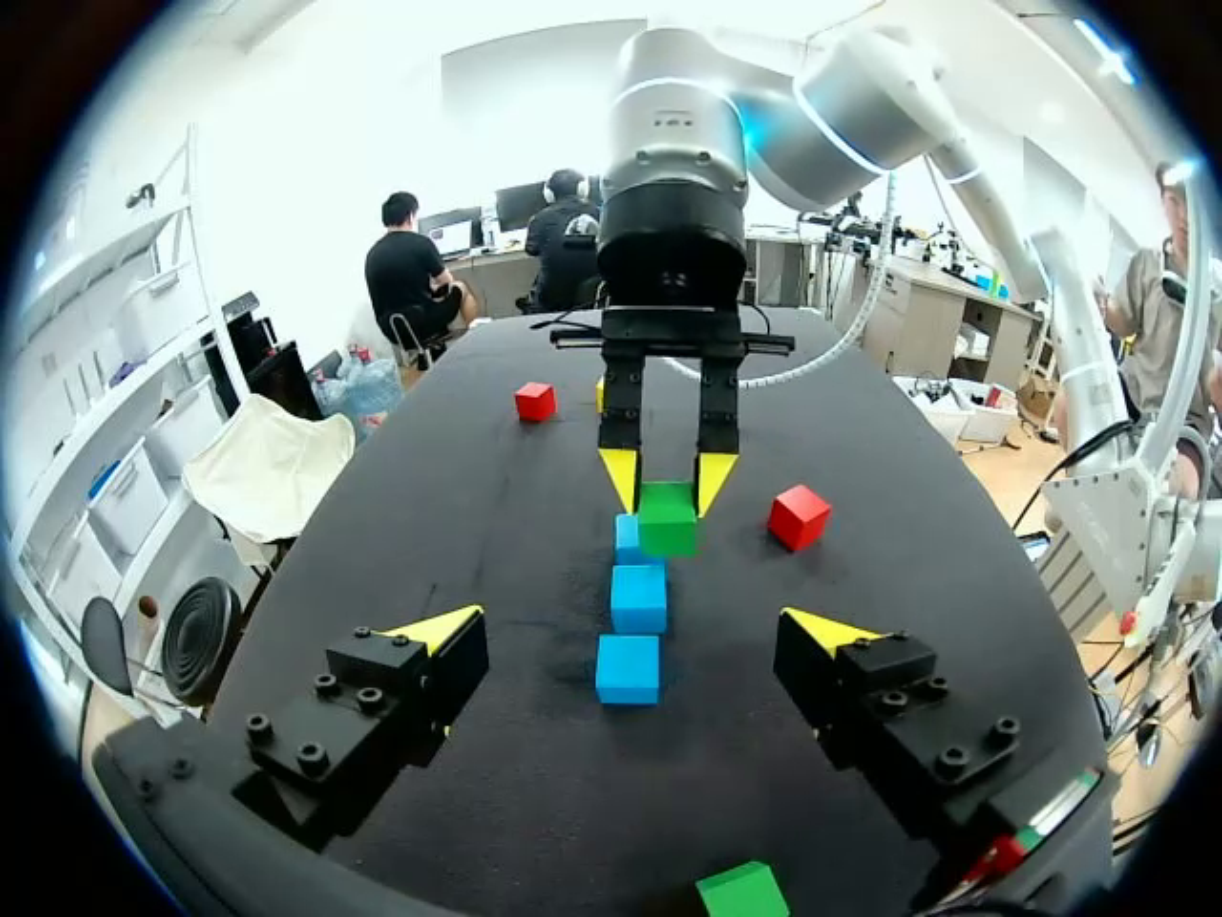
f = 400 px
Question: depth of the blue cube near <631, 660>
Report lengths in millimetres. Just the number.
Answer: 183

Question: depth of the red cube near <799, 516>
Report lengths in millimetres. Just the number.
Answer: 250

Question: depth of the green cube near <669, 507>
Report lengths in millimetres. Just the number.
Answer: 215

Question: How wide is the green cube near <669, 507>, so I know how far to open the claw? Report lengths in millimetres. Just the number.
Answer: 30

